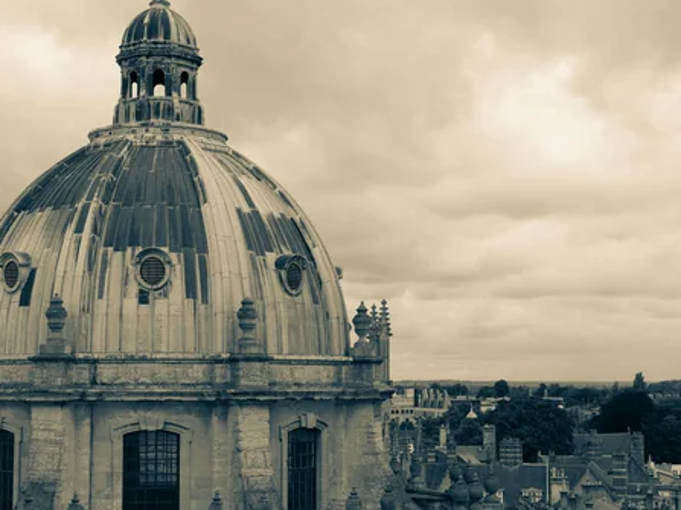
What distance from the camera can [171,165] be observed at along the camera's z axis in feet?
171

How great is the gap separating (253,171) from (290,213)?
2.50 metres

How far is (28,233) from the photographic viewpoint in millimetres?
51294

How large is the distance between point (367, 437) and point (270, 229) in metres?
8.95

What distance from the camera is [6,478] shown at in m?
49.1

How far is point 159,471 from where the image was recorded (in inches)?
1863

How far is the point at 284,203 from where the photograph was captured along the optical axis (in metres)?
54.6

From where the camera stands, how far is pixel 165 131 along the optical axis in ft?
177

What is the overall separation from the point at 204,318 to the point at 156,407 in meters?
3.64

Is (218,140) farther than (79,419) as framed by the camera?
Yes

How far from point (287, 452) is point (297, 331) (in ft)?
15.2

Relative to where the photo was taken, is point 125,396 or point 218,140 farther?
point 218,140

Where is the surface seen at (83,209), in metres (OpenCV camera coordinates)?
(-9.71, -1.72, 50.26)

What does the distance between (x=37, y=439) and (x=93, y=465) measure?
7.16 feet

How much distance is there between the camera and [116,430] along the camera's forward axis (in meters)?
47.1

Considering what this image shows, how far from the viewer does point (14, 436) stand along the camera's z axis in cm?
4870

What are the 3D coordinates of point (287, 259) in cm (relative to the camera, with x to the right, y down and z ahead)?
(-202, 17, 5051)

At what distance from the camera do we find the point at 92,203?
165 feet

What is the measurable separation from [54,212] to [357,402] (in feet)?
45.2

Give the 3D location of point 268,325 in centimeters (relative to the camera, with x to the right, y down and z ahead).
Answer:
(-266, 261, 4970)
